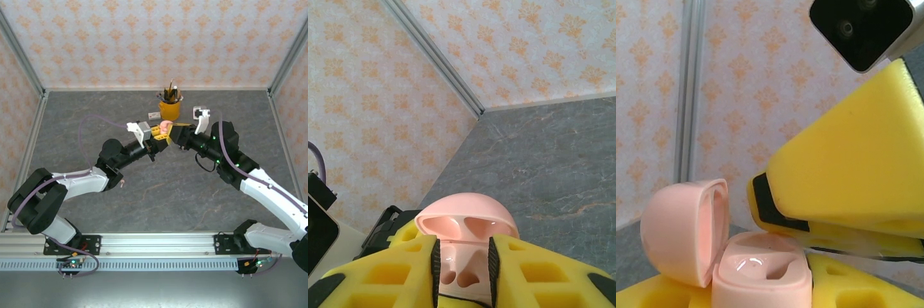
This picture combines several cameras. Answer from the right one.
How much is the distance from the point at x=723, y=200 to the charging case seen at x=761, y=296 in centimeters? Answer in JSON. Answer: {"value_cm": 4}
How much is the distance from the point at x=910, y=120 to the point at x=784, y=199 in centimeters? Answer in JSON. Answer: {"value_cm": 3}
How much is the distance from the point at x=658, y=128 to the point at x=662, y=281 in centimeters? Answer in JSON. Answer: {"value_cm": 71}
